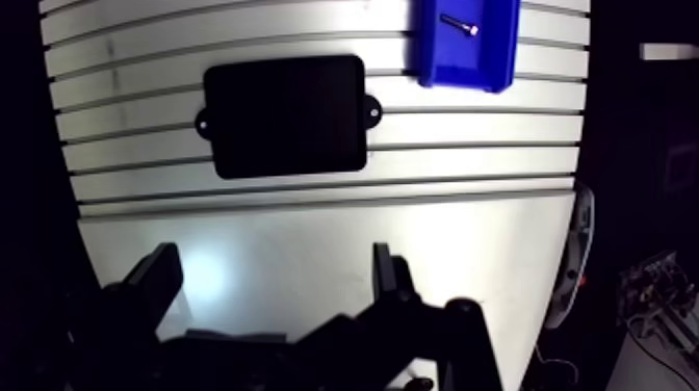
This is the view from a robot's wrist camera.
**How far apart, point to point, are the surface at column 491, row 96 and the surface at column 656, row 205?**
187.8 cm

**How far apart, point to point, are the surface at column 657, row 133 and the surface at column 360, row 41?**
182.5 cm

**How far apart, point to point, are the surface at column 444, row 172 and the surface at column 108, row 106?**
48.4 cm

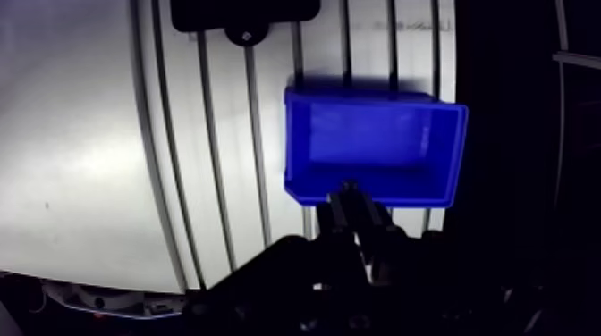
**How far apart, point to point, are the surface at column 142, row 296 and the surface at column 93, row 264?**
8.9 cm

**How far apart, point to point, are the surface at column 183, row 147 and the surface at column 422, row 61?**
28.2 cm

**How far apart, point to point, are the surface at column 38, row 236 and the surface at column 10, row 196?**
7.8 cm

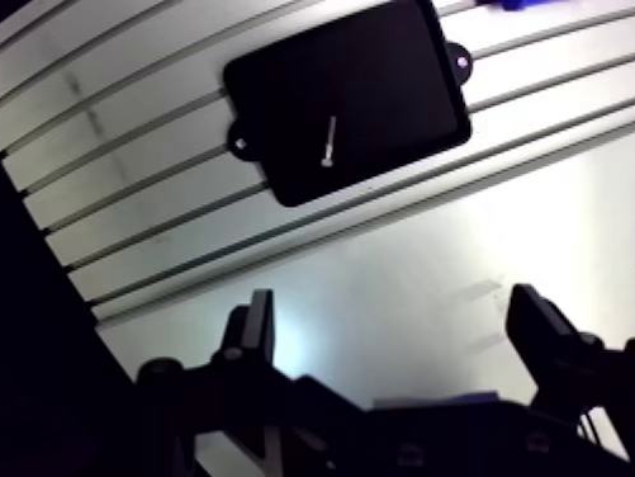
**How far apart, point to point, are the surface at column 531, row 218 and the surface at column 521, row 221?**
1.3 cm

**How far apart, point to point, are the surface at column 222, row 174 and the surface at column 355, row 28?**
18.7 cm

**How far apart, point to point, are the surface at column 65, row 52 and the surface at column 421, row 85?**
34.2 cm

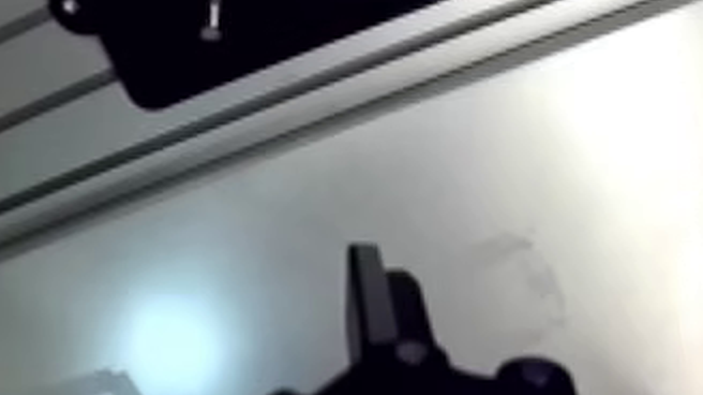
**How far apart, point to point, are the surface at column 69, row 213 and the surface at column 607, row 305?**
37.2 cm

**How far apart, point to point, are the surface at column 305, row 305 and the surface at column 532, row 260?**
15.3 cm

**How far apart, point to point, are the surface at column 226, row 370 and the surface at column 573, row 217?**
25.4 cm

